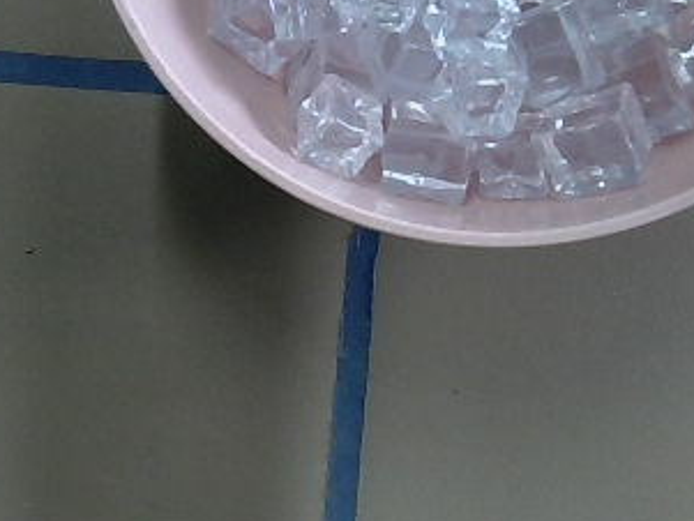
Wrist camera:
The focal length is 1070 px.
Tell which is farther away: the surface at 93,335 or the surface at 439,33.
surface at 93,335
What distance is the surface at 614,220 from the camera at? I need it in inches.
9.9
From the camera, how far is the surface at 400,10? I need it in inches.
11.2
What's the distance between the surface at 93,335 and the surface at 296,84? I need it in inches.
4.6
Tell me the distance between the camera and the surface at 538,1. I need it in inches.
11.1
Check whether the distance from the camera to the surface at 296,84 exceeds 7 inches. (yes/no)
yes
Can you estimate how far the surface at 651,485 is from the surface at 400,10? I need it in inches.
6.8
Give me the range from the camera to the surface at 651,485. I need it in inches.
13.5
